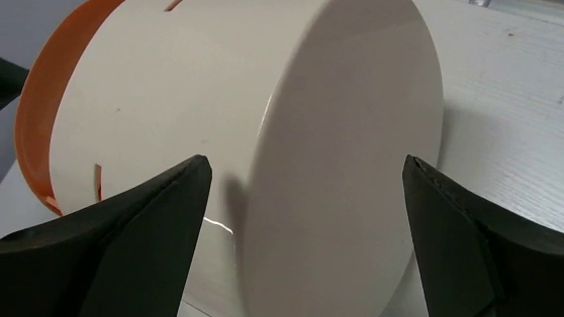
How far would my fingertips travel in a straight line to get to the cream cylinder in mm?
around 39 mm
